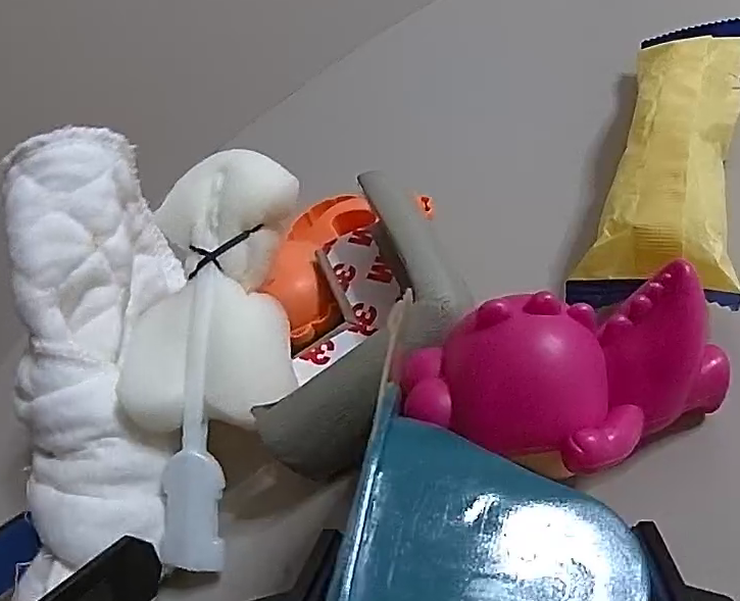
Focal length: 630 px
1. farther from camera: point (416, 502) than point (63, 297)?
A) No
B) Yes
A
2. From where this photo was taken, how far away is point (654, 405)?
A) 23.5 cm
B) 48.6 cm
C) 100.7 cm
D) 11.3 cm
D
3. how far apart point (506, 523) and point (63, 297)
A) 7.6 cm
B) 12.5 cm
B
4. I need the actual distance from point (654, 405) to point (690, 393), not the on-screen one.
0.9 cm
